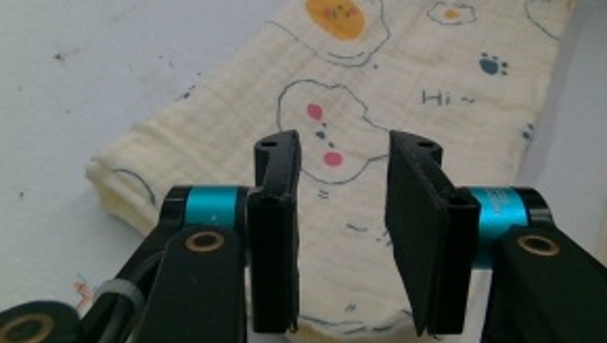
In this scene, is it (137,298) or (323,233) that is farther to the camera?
(323,233)

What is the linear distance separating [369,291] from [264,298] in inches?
3.59

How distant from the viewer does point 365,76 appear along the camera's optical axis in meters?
0.24

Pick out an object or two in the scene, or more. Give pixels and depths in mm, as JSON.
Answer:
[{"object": "cloth", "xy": [400, 95], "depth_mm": 230}]

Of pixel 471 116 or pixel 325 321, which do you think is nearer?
pixel 325 321

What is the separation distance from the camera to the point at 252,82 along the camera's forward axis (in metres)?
0.20

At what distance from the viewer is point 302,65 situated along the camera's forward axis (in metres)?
0.22

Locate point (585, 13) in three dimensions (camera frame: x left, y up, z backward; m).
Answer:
(-0.184, 0.104, -0.292)

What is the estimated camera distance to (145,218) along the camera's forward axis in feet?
0.52

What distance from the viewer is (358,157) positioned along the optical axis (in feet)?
0.66

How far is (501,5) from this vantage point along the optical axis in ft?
0.95

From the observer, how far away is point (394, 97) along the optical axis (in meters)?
0.23

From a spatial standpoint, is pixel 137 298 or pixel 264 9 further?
pixel 264 9

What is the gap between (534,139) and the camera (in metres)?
0.22

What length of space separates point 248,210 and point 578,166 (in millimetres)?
190

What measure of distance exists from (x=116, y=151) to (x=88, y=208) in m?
0.03

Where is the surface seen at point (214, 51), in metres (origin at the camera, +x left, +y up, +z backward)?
(0.048, 0.065, -0.243)

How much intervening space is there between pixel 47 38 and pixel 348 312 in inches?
8.42
